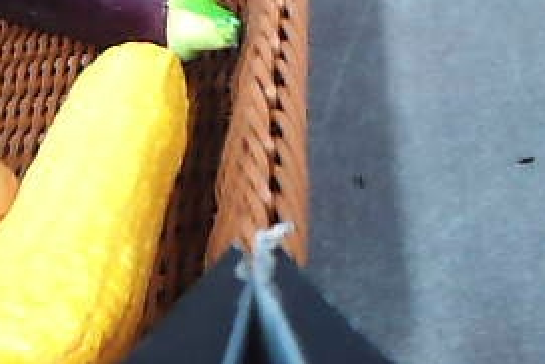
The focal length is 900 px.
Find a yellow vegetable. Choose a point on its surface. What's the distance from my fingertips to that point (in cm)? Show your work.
Where the fingertips would meet: at (264, 264), depth ≈ 13.4 cm
Yellow vegetable: at (45, 312), depth ≈ 20.5 cm
Forward = object depth − fingertip depth = 20.5 − 13.4 = 7.1 cm
Right of the fingertips ≈ -5.0 cm
Down from the fingertips ≈ 2.5 cm
Distance = √(forward² + right² + down²) = √(7.1² + (-5.0)² + 2.5²) = 9.0 cm
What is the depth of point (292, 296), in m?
0.11
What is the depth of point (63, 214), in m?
0.23
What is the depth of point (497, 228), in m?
0.27
